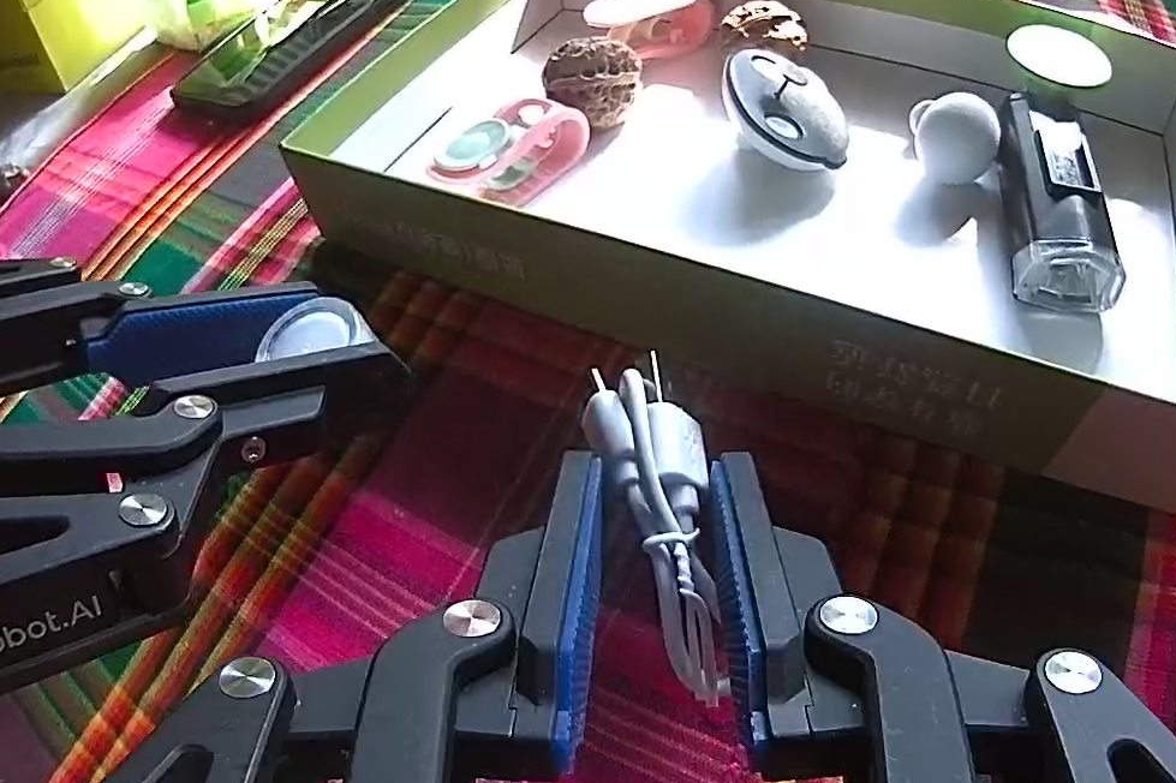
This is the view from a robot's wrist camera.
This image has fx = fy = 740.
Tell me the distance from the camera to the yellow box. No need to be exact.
30cm
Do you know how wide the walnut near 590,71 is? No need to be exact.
3cm
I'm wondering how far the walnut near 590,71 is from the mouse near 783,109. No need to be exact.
6cm
